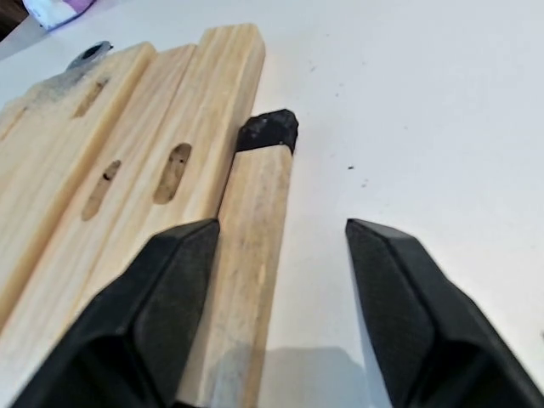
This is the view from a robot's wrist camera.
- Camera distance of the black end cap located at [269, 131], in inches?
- I'd estimate 4.8 in.
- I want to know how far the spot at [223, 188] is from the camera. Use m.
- Approximately 0.113 m.
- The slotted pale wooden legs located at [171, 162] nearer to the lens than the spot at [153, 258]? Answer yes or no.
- No
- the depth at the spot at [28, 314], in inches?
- Close to 4.0 in.
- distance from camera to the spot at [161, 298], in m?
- Around 0.061 m.
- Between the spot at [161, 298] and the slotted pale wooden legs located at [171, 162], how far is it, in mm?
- About 75 mm, straight-line.
